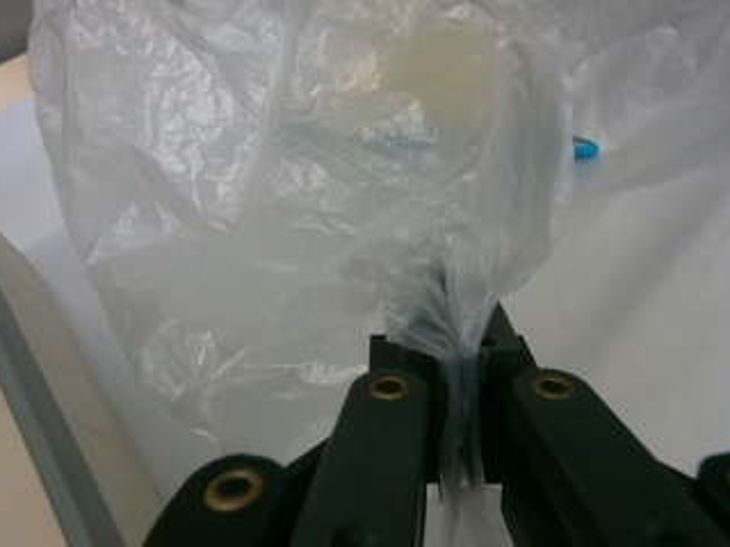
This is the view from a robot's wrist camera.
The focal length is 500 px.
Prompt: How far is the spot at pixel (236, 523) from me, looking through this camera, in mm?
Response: about 53 millimeters

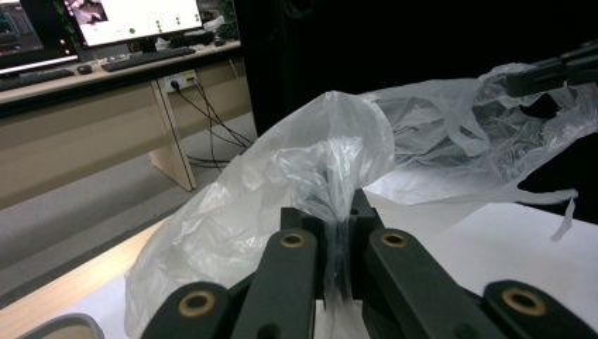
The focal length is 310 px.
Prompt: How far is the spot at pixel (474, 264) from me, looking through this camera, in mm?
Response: about 375 millimeters

